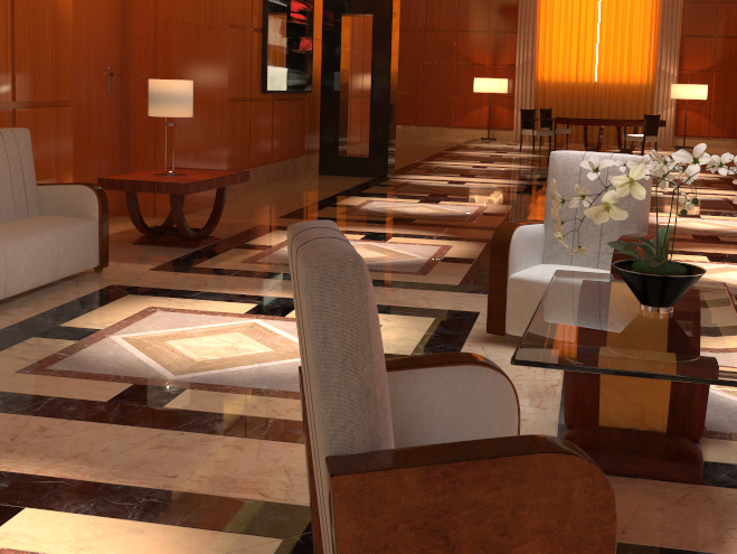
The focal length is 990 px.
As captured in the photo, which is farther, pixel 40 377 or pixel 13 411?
pixel 40 377

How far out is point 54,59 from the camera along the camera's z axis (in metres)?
7.17

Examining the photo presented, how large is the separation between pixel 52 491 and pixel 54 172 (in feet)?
15.1

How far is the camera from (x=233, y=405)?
4015 millimetres

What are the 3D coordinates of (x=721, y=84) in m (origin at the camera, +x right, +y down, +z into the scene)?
(8.45, -4.59, 23.18)

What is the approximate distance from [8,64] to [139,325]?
249 cm

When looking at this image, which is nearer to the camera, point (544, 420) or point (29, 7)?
point (544, 420)

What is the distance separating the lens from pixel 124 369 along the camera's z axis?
446 cm

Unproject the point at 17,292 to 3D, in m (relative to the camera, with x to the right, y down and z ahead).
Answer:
(-1.95, 0.08, 5.60)

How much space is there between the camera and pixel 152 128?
9016mm

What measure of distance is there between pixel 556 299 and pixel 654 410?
23.6 inches

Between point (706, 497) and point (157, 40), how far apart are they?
6.99 meters

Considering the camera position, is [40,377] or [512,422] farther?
[40,377]

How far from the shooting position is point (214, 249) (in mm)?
7595

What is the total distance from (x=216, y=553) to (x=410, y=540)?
1.05 m

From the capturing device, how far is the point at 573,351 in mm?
3055

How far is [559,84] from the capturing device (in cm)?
2397

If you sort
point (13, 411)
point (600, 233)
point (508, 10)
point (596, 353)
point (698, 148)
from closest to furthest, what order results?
1. point (596, 353)
2. point (698, 148)
3. point (13, 411)
4. point (600, 233)
5. point (508, 10)

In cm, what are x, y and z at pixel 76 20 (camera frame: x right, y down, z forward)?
(-242, -212, 814)

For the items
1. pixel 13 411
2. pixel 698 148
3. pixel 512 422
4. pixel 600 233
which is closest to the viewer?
pixel 512 422

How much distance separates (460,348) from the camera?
4944mm

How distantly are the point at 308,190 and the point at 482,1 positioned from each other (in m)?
14.0

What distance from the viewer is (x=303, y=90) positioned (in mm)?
13180
